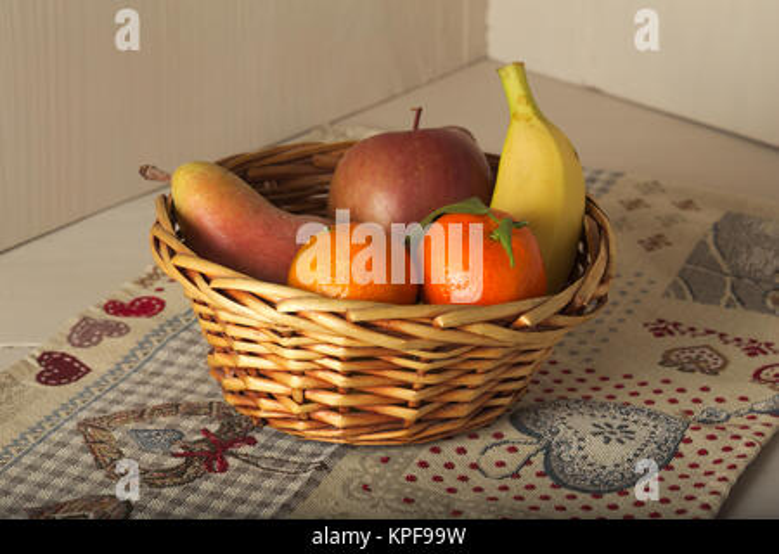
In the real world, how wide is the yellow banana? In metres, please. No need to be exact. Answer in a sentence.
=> The true width of the yellow banana is 0.04 meters.
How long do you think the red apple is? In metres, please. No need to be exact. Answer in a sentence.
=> The estimated length of the red apple is 0.08 meters.
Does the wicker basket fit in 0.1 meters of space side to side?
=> No
